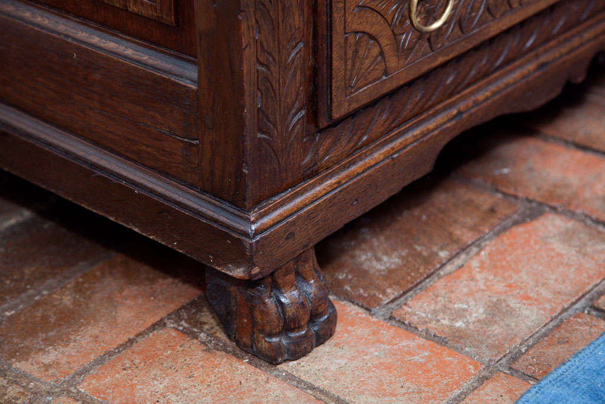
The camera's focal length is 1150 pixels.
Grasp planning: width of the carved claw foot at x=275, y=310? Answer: My estimate is 100 mm.
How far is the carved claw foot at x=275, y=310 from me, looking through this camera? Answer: Around 913 mm.
